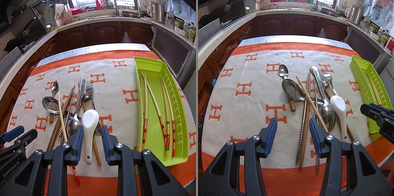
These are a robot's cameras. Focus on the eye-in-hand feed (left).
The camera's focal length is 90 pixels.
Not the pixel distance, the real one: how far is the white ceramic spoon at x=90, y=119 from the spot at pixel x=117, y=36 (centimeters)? ~101.7 cm
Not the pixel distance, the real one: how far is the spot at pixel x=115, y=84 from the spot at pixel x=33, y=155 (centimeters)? ~25.1 cm
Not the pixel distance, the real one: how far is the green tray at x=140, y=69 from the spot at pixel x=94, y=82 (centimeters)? ~16.6 cm
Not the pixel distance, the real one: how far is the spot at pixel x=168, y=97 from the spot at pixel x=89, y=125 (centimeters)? ~22.6 cm
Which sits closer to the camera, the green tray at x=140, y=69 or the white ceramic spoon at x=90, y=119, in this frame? the white ceramic spoon
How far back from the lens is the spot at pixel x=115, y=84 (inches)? ~10.3 in
